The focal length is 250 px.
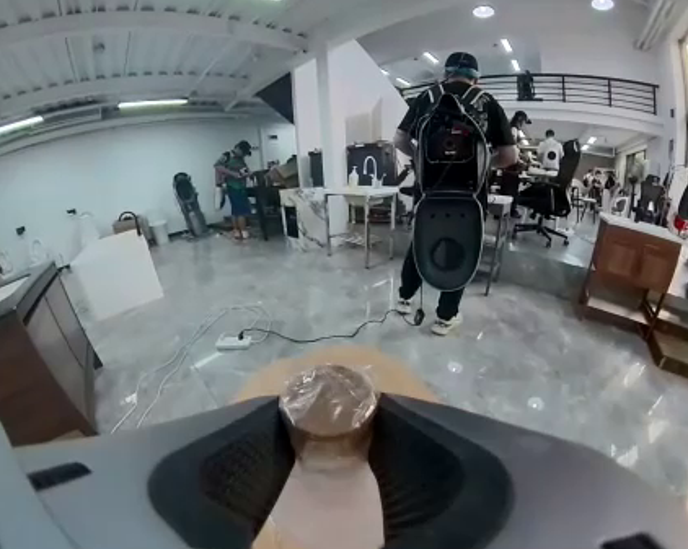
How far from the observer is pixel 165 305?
6.532 ft

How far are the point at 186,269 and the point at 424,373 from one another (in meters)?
3.046

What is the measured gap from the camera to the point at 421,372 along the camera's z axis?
124.8 cm

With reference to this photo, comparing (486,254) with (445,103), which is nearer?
(445,103)

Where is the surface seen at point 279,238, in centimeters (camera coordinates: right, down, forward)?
(-106.3, -59.8, 396.9)

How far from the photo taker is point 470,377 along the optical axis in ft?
3.871

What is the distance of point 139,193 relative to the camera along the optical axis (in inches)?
163.22

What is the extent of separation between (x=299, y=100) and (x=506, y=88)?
256.80 inches

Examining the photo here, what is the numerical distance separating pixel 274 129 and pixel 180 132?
2.385m

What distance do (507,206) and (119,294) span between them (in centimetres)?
353.4

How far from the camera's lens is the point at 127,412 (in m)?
0.921

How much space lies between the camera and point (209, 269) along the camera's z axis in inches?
110.46

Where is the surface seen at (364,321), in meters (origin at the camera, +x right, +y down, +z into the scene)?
(0.146, 0.334, 1.722)

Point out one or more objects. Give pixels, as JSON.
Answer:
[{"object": "small container", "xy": [330, 399]}]

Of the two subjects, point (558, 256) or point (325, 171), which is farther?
point (325, 171)

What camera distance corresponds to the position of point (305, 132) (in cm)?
364.3

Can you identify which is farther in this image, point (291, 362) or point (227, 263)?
point (227, 263)

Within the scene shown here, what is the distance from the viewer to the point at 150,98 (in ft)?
10.064
